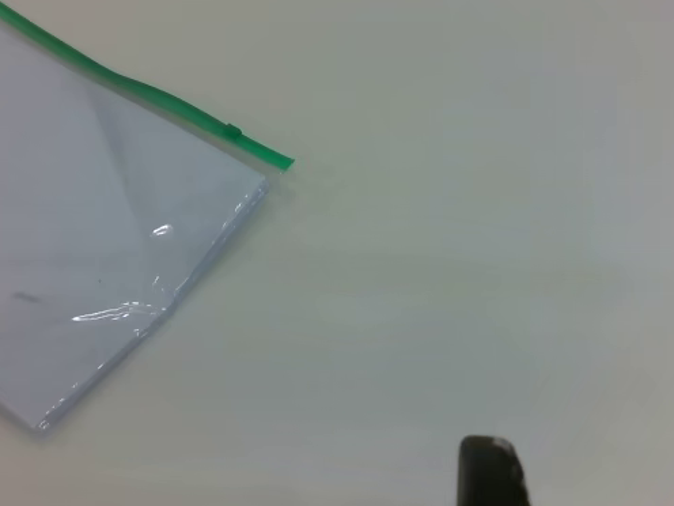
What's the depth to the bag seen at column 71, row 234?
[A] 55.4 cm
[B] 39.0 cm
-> [A] 55.4 cm
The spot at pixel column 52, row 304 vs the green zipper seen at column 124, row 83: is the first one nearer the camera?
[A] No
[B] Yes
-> [B] Yes
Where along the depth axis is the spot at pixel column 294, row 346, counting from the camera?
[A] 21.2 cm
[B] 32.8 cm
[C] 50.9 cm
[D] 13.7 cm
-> [C] 50.9 cm
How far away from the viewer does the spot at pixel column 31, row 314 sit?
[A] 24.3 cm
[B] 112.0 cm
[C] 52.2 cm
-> [C] 52.2 cm
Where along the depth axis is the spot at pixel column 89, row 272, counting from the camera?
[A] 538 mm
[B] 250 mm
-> [A] 538 mm
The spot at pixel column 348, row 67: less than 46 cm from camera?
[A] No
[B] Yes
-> [A] No
